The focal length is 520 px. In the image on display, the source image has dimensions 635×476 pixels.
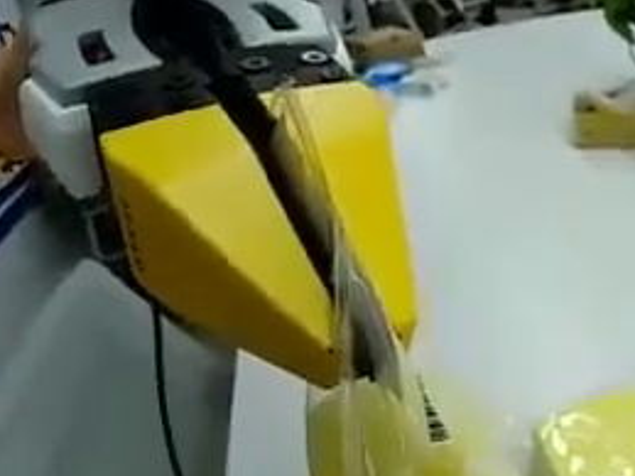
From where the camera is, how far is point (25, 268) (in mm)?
1813

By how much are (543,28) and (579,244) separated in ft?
4.237

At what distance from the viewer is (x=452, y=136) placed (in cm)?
81.7

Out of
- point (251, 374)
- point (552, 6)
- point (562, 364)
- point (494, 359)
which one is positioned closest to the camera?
point (562, 364)

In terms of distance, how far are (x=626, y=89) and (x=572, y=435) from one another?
0.558m

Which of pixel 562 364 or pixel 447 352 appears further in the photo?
pixel 447 352

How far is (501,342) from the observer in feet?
1.286

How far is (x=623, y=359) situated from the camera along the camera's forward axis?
326 millimetres

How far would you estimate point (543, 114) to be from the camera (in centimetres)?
78.9

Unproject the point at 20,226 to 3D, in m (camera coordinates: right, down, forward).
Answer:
(-1.216, -0.078, 1.867)

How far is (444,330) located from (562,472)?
7.87 inches

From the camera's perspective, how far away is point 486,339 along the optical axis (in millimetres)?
400

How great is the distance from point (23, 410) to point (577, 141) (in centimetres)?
70.1

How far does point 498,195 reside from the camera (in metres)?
0.597

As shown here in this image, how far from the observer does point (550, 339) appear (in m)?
0.374

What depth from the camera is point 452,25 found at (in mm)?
4892

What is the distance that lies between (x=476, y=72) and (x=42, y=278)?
173.0 centimetres

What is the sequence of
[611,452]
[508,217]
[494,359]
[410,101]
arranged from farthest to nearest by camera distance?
[410,101]
[508,217]
[494,359]
[611,452]

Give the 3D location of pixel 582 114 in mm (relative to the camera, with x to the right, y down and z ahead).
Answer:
(343, -175, 615)

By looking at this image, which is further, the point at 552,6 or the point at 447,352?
the point at 552,6

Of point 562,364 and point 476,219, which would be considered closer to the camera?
point 562,364

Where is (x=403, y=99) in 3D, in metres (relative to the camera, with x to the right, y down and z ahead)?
(0.178, -0.306, 1.102)

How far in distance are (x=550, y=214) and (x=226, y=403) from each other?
39.4 centimetres
